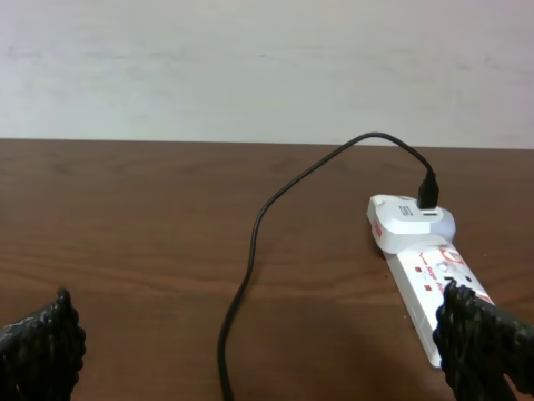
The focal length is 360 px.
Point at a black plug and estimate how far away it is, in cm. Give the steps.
Pixel: (427, 198)
Opposite edges: (426, 208), (431, 173)
Apparent span = √((431 - 426)² + (208 - 173)²) = 35 px
Physical span ≈ 3.3 cm
Depth = focal length · physical span / apparent span = 360 · 3.3 / 35 = 33.9 cm
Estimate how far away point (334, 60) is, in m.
0.55
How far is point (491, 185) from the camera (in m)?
0.49
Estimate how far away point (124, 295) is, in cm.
32.2
